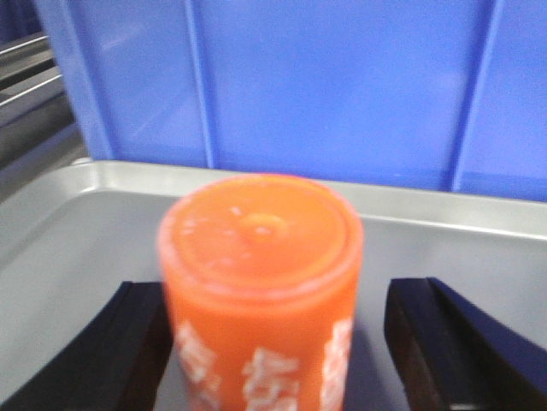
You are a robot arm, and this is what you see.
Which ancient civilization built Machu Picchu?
Machu Picchu was built by the Inca.
What's farther from the viewpoint: the point located at column 453, row 248 or the point located at column 260, row 283? Reply in plain English.
The point located at column 453, row 248 is deeper.
From the camera's point of view, is pixel column 483, row 296 more than 36 cm away?
no
distance camera pixel column 241, row 366
(Unit: cm) Round it. Reply in plain English.
The depth is 9 cm.
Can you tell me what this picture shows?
A blurry close-up of an orange cylindrical object with white markings on a grey surface, with dark gripper fingers on either side and blue panels behind.
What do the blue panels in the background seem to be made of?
Probably plastic
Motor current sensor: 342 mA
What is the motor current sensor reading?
The motor current sensor reads 342 mA.
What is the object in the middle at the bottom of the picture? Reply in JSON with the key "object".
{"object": "orange cylindrical container with white markings"}
